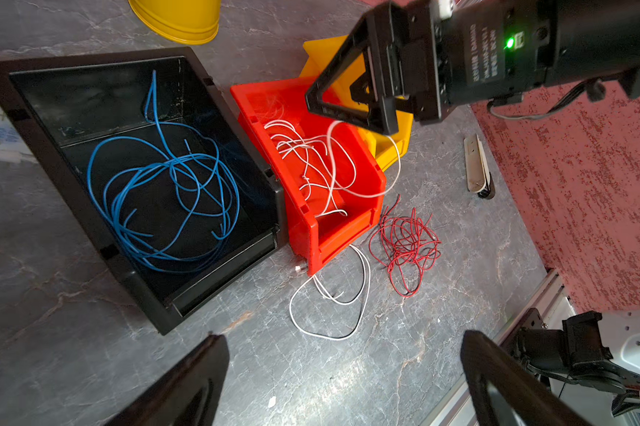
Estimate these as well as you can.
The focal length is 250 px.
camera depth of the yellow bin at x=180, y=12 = 26.5 centimeters
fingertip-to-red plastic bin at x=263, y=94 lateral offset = left: 8.0 centimeters
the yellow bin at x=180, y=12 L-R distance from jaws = left: 17.7 centimeters
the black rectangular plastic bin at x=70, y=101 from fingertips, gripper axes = left: 19.9 centimeters, up: 7.1 centimeters, forward: 12.9 centimeters
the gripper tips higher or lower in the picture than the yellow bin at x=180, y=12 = lower
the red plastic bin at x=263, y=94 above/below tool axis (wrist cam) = up: 6.9 centimeters
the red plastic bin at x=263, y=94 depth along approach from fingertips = 20.1 centimeters
